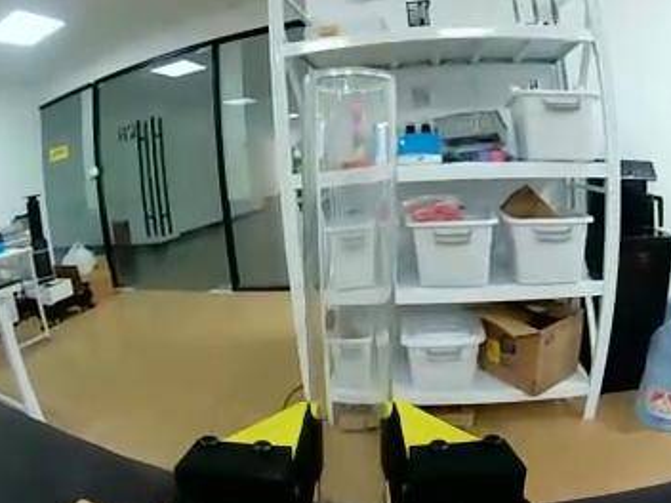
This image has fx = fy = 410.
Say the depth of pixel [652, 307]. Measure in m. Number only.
1.28
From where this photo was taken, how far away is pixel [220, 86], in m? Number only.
3.28
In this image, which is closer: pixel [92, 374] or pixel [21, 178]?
pixel [92, 374]
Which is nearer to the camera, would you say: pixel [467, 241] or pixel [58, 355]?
pixel [467, 241]
